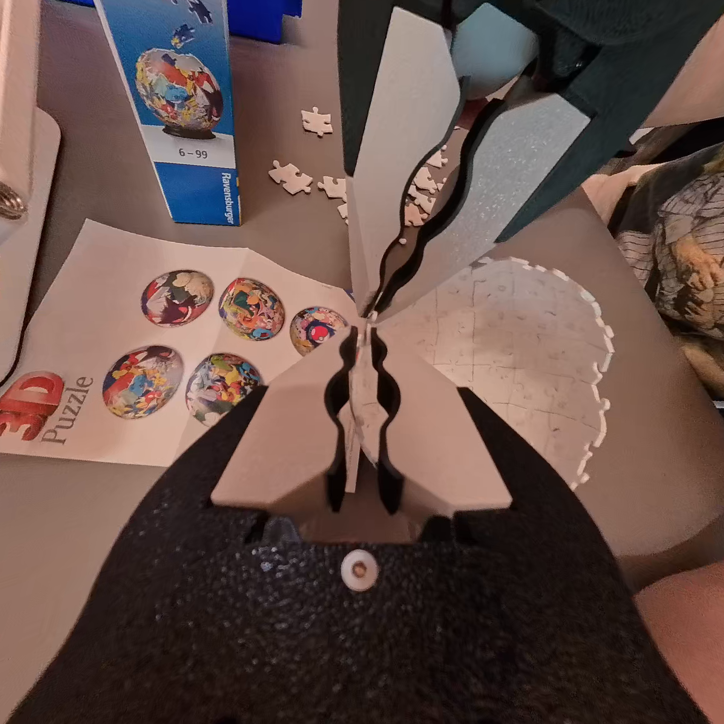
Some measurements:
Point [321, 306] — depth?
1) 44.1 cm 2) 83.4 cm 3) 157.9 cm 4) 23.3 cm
4
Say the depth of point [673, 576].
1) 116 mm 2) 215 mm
2
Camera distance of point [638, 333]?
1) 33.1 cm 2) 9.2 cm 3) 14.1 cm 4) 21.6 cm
1
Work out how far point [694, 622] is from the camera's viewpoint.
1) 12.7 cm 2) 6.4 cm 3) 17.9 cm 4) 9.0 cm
3
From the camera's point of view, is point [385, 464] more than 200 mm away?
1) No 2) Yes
1
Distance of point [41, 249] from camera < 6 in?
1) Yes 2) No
2
